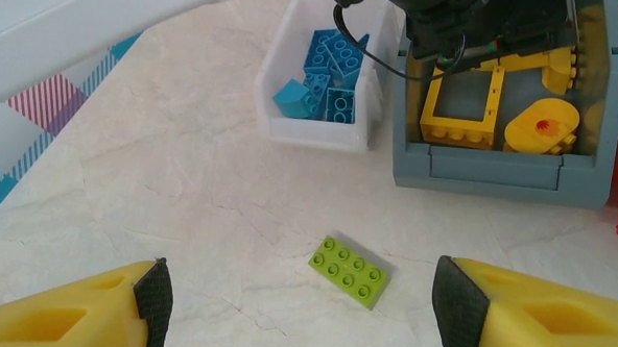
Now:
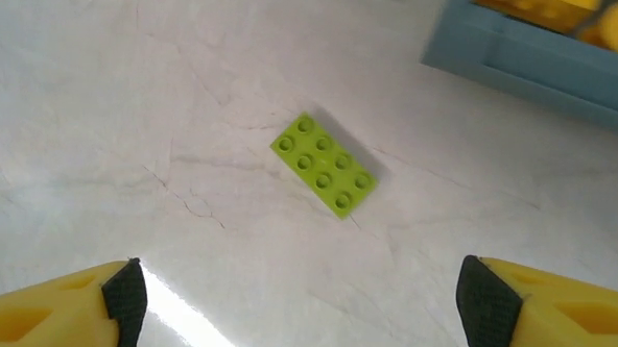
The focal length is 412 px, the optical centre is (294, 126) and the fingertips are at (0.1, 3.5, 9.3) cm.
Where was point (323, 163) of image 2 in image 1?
[345, 267]
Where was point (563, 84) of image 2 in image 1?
[484, 179]
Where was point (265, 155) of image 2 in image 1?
[308, 274]
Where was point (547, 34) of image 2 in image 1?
[466, 150]
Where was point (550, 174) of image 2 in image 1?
[515, 246]
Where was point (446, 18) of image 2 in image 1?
[396, 153]
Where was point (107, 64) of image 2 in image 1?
[194, 232]
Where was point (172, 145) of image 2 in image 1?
[242, 280]
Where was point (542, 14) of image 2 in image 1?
[469, 140]
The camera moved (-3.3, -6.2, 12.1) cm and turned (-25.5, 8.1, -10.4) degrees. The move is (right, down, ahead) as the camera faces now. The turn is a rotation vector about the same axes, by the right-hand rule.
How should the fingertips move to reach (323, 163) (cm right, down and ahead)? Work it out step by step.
Match in image 1: (345, 267)
Lens distortion: small
Without the rotation = (345, 267) rotated by (25.5, -8.1, 10.4) degrees = (276, 80)
Disparity in y = 80 − 163 = -83 px
Pixels from centre = 80 − 126 = -46 px
Depth = (focal length × move down − pixels from centre × move ahead) ÷ disparity = (412 × (-6.2) − (-46) × 12.1) ÷ (-83) = (-2554.4 − (-556.6)) ÷ (-83) = -1997.8 ÷ (-83) = 24.1 cm
Right of the camera = (x − centre x) × depth ÷ focal length = (323 − 294) × 24.1 ÷ 412 = 1.7 cm
Down from the camera = (y − centre y) × depth ÷ focal length = (163 − 126) × 24.1 ÷ 412 = 2.2 cm
Offset = (right, down, depth) − fingertips = (1.7, 2.2, 24.1) − (0.1, 3.5, 9.3) = (1.6, -1.3, 14.8) cm
Would closing now pinch that exact spot? no
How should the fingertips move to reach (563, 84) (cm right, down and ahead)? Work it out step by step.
Match in image 1: (484, 179)
Lens distortion: small
Without the rotation = (484, 179) rotated by (25.5, -8.1, 10.4) degrees = (425, 22)
Disparity in x = 425 − 563 = -138 px
Pixels from centre = 425 − 294 = 131 px
Depth = (focal length × move right − pixels from centre × move ahead) ÷ disparity = (412 × (-3.3) − 131 × 12.1) ÷ (-138) = (-1359.6 − 1585.1) ÷ (-138) = -2944.7 ÷ (-138) = 21.3 cm
Right of the camera = (x − centre x) × depth ÷ focal length = (563 − 294) × 21.3 ÷ 412 = 13.9 cm
Down from the camera = (y − centre y) × depth ÷ focal length = (84 − 126) × 21.3 ÷ 412 = -2.2 cm
Offset = (right, down, depth) − fingertips = (13.9, -2.2, 21.3) − (0.1, 3.5, 9.3) = (13.8, -5.7, 12.0) cm
Would closing now pinch that exact spot? no
